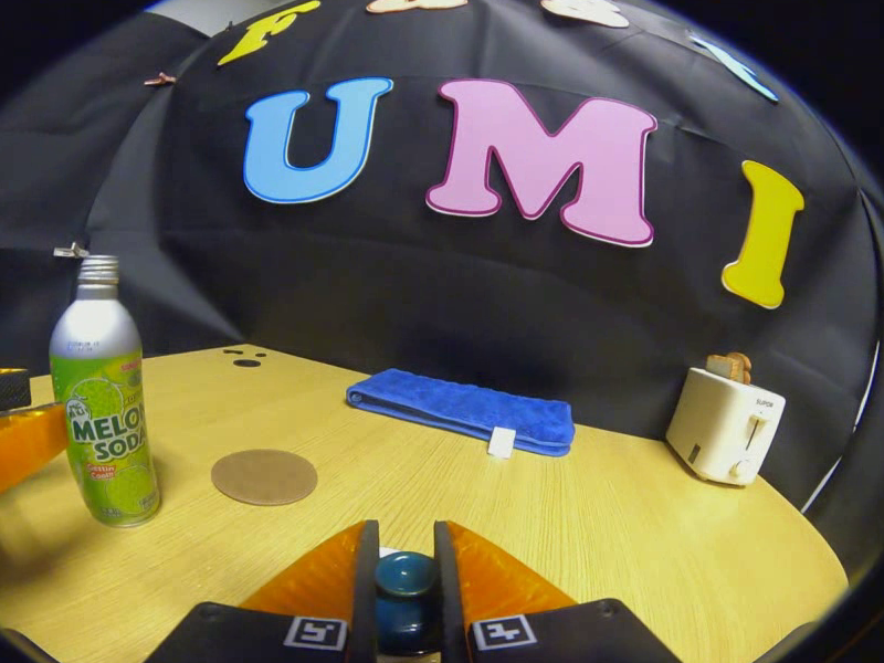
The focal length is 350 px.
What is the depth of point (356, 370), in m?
0.779
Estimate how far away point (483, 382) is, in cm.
68.3
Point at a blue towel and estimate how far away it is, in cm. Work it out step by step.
Location: (463, 408)
Opposite edges: (349, 388), (574, 432)
Size in the image = sqrt((574 - 349)^2 + (432 - 388)^2) = 229 px
Real size ≈ 36.9 cm
Distance from the camera = focal length * real size / size in the image = 350 * 36.9 / 229 = 56.4 cm
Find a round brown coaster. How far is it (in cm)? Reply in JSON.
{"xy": [266, 477], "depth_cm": 30.3}
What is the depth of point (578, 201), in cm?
47.5
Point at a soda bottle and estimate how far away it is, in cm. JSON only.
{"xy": [109, 372], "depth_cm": 15.3}
